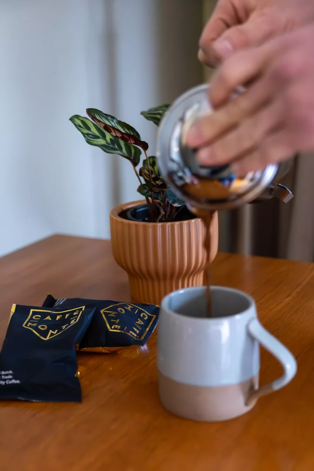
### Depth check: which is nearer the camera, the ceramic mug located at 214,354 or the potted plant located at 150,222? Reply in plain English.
Checking the ceramic mug located at 214,354 against the potted plant located at 150,222, the one with less depth is the ceramic mug.

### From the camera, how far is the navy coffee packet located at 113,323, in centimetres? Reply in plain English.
Relative to the camera, the navy coffee packet located at 113,323 sits at a depth of 74.8 cm.

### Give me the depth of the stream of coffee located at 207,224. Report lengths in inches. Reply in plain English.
From the lens, the stream of coffee located at 207,224 is about 25.6 in away.

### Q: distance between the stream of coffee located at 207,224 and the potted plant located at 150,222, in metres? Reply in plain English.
The stream of coffee located at 207,224 and the potted plant located at 150,222 are 0.195 m apart.

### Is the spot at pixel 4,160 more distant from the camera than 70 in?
no

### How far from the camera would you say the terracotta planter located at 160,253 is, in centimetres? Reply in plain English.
The range from the camera to the terracotta planter located at 160,253 is 81.5 cm.

